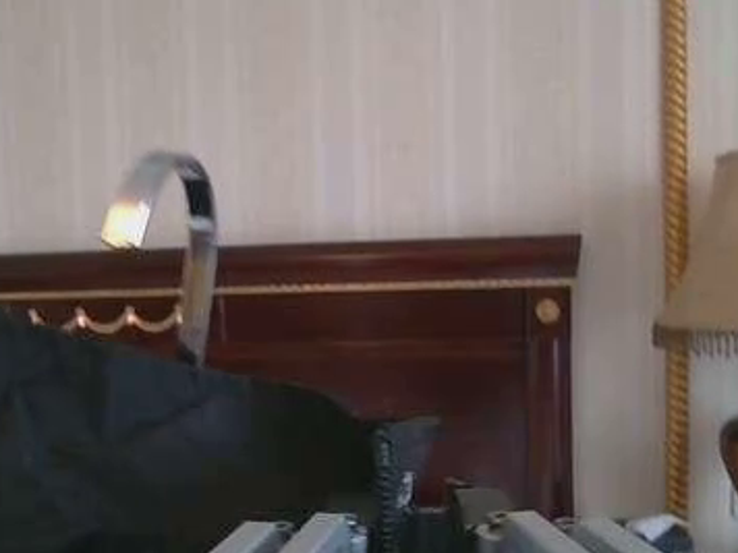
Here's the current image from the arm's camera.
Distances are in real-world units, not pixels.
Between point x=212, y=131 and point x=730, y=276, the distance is 3.4 feet.
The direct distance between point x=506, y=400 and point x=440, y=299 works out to 0.8 feet.
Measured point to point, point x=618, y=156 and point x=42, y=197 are 4.0 feet apart.
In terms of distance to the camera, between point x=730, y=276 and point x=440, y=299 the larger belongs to point x=440, y=299.
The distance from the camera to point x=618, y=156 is 5.3 feet.
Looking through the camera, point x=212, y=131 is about 5.7 feet away.
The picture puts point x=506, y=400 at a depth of 5.2 feet.
